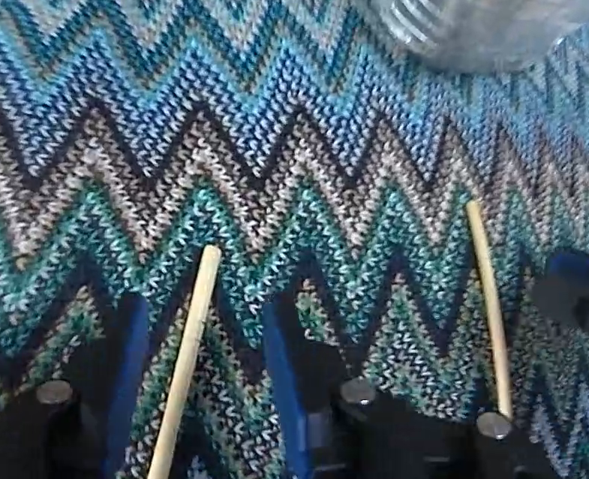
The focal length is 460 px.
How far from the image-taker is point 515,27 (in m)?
0.20

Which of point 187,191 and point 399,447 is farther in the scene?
point 187,191

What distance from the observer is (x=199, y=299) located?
0.15m

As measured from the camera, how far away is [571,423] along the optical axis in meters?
0.21

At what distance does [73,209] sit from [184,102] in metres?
0.06

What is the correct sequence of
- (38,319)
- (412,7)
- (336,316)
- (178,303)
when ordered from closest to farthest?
(38,319), (178,303), (336,316), (412,7)

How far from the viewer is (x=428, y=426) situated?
79mm

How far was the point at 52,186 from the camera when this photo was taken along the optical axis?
5.57 inches

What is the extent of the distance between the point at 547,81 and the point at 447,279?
0.19 metres

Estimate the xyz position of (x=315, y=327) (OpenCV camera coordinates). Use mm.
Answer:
(9, 33, 173)

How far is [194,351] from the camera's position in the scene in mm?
151

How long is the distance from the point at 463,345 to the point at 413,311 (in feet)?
0.10

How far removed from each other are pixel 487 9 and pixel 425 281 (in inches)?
5.12

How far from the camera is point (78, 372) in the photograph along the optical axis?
8.1 cm

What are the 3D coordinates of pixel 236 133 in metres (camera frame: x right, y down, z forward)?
(-0.023, -0.042, 0.179)

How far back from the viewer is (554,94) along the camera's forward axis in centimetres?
28.1

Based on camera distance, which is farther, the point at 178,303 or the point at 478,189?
the point at 478,189

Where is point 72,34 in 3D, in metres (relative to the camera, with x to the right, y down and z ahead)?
(-0.088, -0.083, 0.158)

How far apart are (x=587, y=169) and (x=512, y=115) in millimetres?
79

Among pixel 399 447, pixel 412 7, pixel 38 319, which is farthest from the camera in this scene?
pixel 412 7

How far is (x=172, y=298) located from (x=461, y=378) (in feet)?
0.42

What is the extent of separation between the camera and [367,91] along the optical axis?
21.2 centimetres
